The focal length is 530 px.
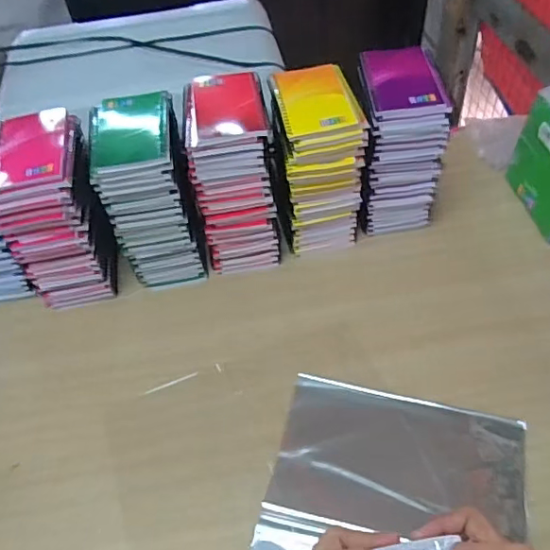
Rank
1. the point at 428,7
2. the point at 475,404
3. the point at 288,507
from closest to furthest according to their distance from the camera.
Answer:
1. the point at 288,507
2. the point at 475,404
3. the point at 428,7

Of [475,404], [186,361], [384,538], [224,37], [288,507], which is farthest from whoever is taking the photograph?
[224,37]

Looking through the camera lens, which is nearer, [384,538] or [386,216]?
[384,538]

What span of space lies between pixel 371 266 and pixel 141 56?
561 millimetres

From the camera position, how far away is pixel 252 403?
0.641 m

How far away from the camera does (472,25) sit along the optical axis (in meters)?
2.035

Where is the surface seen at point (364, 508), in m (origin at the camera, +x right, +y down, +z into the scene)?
(0.091, 0.240, 0.547)

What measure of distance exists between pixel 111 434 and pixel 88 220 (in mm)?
260

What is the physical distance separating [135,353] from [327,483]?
0.302 m

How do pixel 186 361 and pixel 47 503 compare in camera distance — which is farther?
pixel 186 361

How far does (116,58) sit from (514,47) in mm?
1347

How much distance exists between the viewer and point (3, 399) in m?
0.676

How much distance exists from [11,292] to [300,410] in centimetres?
45.5

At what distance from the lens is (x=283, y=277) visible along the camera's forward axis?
76.3cm

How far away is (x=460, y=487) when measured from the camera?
55.1cm

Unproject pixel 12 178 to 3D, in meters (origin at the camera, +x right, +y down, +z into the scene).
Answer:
(-0.294, -0.108, 0.598)

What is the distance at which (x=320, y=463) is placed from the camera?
1.884 feet

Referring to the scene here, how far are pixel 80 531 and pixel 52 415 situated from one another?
14.9 centimetres

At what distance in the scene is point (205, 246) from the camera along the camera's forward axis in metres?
0.756

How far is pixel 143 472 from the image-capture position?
588 mm

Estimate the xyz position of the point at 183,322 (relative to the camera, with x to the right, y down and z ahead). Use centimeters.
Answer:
(-12.5, 6.6, 73.4)

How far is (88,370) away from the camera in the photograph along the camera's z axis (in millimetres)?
693
